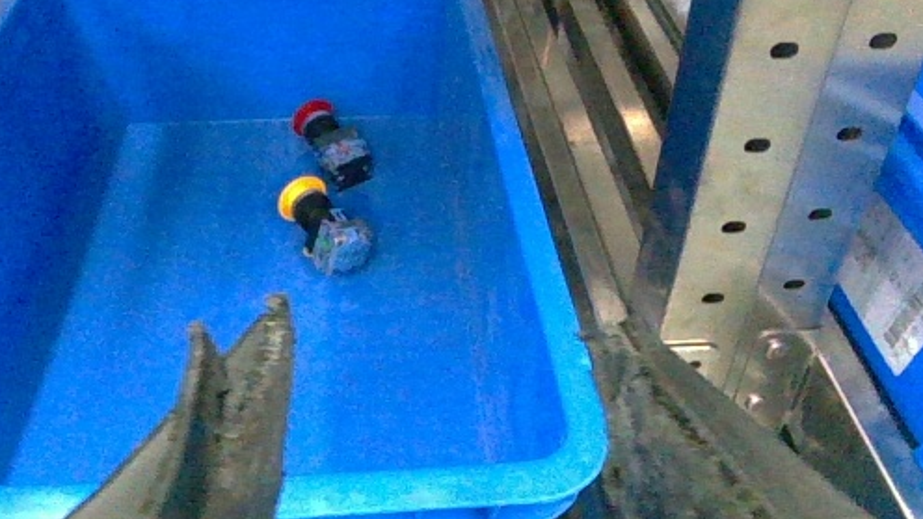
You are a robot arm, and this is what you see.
how far do I still have to push forward to be even with the small label
Tell me briefly. Answer: 9.1 in.
How far is the small label displaced sideways from the gripper fingers? Tell me briefly. Answer: For the small label: 10.2 in right.
